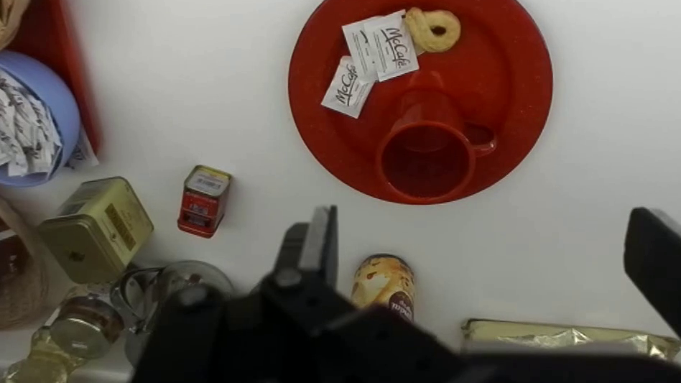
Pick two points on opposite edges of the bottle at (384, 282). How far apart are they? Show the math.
Real span: about 7.2 cm
Edges: (354, 275), (415, 290)
Span in pixels = sqrt((415 - 354)^2 + (290 - 275)^2) = 63 px
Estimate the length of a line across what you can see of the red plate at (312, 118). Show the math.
Real span: about 24.6 cm
Edges: (289, 82), (552, 82)
Span in pixels = 552 - 289 = 263 px
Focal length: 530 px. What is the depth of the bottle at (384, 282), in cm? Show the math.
Distance from the camera = focal length * real span / span in pixels = 530 * 7.2 / 63 = 60.6 cm
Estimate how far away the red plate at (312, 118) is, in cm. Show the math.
Distance from the camera = focal length * real span / span in pixels = 530 * 24.6 / 263 = 49.6 cm
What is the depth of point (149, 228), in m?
0.639
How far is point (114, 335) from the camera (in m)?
0.650
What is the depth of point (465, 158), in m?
0.467
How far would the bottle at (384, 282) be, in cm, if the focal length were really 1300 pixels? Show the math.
Distance from the camera = focal length * real span / span in pixels = 1300 * 7.2 / 63 = 148.6 cm
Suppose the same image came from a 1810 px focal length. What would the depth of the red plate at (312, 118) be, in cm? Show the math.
Distance from the camera = focal length * real span / span in pixels = 1810 * 24.6 / 263 = 169.3 cm
